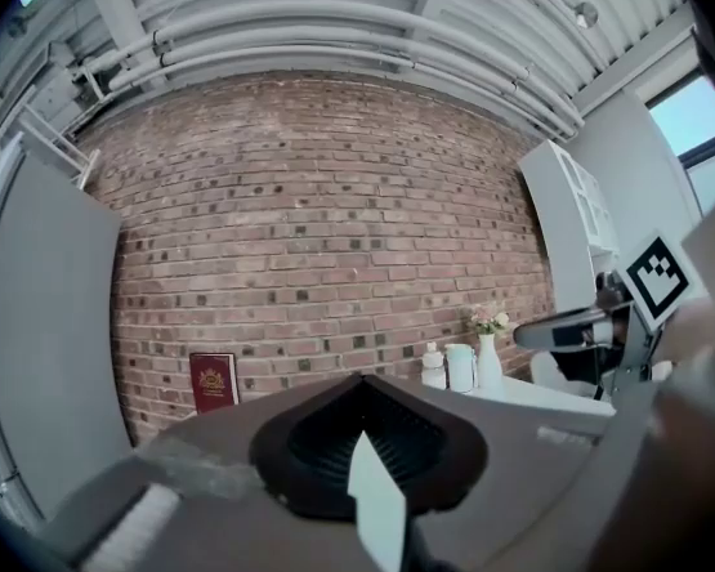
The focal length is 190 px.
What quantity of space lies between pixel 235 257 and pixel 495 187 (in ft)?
4.330

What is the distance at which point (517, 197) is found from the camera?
0.915 meters

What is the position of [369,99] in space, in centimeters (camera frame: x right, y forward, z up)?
(6.5, 81.2, 102.7)

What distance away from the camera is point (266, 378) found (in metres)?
0.587

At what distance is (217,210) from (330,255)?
18.84 inches

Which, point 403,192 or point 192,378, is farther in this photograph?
point 403,192

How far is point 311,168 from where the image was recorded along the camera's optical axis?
0.701 metres

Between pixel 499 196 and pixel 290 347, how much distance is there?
1259 mm

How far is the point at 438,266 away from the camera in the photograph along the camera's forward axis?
75.0 centimetres

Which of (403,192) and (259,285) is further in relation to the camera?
(403,192)

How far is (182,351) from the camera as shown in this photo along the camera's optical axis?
0.537m

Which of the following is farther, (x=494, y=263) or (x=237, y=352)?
(x=494, y=263)

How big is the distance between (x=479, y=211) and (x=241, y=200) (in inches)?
42.14

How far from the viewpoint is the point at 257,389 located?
0.576 m

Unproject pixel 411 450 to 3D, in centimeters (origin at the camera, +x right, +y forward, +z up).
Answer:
(2.3, 6.9, -7.2)

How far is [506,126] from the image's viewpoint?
1040 mm

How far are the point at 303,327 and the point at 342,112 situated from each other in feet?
3.351

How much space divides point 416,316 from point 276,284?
0.517m

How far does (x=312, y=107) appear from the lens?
743 millimetres

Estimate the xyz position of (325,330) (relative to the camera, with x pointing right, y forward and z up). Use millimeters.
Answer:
(-108, 643, -151)

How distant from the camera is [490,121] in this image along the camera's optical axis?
997mm
